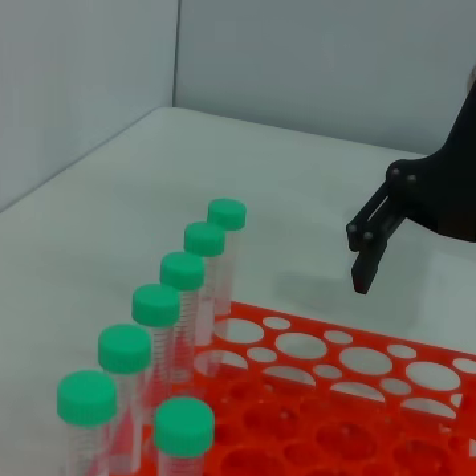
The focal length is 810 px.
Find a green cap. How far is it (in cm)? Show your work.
Position in the image: (184, 430)
Endpoints: (184, 398), (184, 458)
Size in pixels = 458 − 398 = 60 px
Actual size ≈ 2.1 cm
Distance = focal length × actual size / size in pixels = 810 × 2.1 / 60 = 28.4 cm
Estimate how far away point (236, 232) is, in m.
0.433
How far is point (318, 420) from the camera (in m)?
0.385
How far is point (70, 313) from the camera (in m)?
0.538
